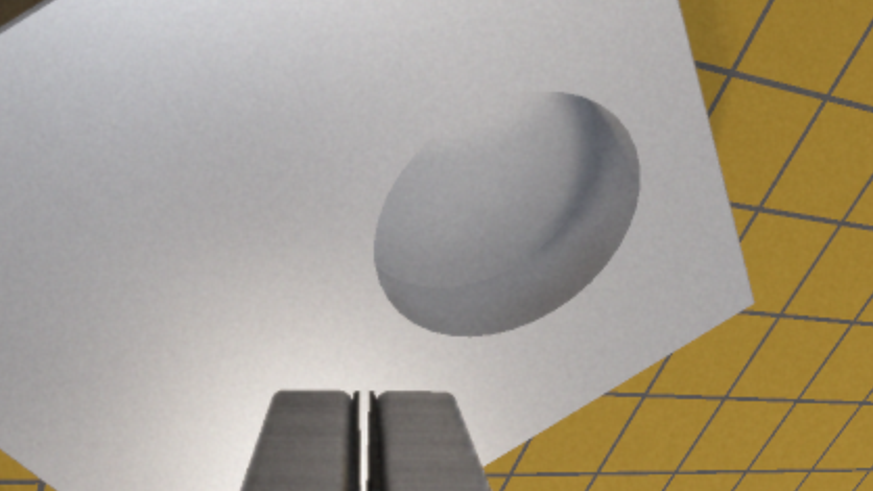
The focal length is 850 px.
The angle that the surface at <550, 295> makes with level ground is 90 deg.
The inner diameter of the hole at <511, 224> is 4.6 cm.
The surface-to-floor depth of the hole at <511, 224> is 1.4 cm.
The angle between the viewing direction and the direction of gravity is 42 deg.
